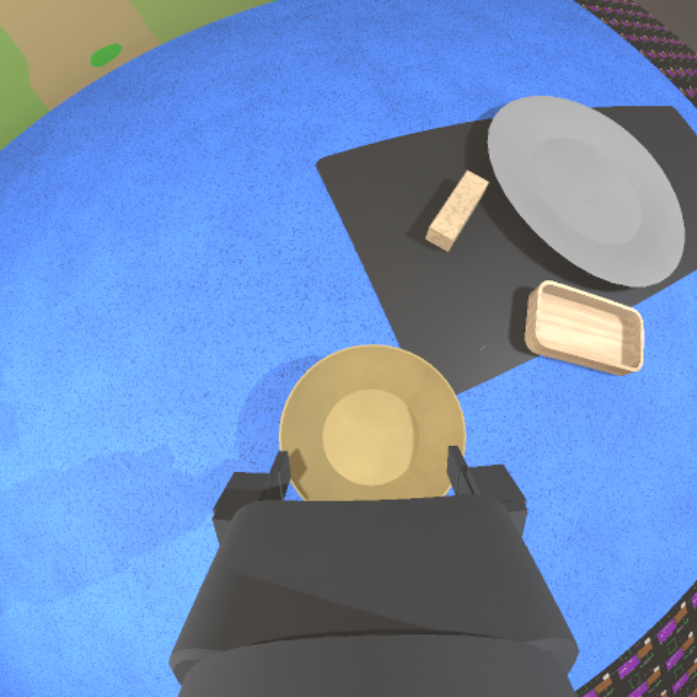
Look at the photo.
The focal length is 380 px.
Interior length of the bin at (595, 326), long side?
about 9.7 centimetres
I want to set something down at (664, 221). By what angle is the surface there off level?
about 21°
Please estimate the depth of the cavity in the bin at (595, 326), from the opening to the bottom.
about 1.5 centimetres
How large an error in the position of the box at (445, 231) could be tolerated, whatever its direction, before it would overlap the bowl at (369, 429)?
about 9.8 centimetres
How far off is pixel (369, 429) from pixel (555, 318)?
about 16.4 centimetres
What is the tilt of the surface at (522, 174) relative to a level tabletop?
about 20°
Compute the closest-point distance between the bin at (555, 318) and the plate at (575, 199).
about 1.5 centimetres
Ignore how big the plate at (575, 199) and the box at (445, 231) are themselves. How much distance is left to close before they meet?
about 0.8 centimetres
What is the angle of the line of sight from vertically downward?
about 14°
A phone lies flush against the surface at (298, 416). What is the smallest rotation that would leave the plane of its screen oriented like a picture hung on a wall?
about 34°
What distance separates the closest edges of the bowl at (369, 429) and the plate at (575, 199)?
about 14.3 centimetres
